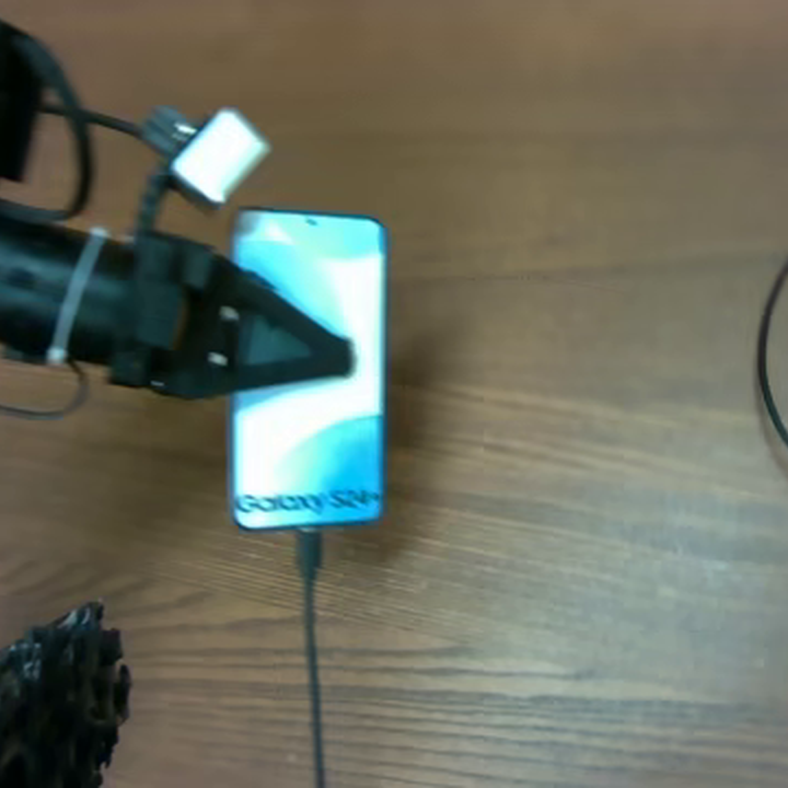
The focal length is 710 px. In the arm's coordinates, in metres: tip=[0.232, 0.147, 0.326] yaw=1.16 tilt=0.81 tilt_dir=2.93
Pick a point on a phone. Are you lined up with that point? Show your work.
Phone: at (305, 425)
Where the gripper would land if lowered vertically: (598, 659)
Offset right in the image ≈ -0.132 m
Offset up in the image ≈ 0.107 m
Image right, in the arm's axes = (cos(yaw), sin(yaw)) = (cos(1.16), sin(1.16)) = (0.399, 0.917)
Image up, in the arm's axes = (-sin(yaw), cos(yaw)) = (-0.917, 0.399)
Move = offset right · image right + offset up · image up = -0.132 · (0.399, 0.917) + 0.107 · (-0.917, 0.399) = (-0.151, -0.078) m
New position = tip + move = (0.232, 0.147) + (-0.151, -0.078) = (0.081, 0.069) m
Distance to move = √((-0.151)² + (-0.078)²) = 0.170 m
Lined up (within 0.02 m)? 0.170 ≥ 0.02, so no
